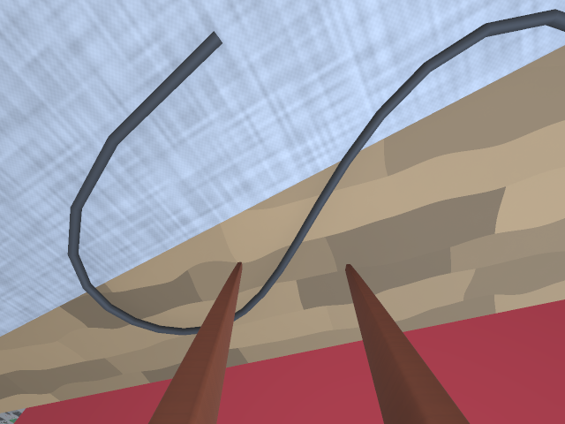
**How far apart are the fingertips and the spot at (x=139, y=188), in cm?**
~9.4 centimeters.

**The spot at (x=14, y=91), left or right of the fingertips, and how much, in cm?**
Left by 12.2 centimeters.

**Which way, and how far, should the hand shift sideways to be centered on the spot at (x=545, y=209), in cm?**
Right by 14.2 centimeters.

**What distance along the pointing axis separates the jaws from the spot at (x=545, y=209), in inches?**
~0.4 inches.

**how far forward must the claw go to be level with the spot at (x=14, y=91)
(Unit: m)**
~0.006 meters.

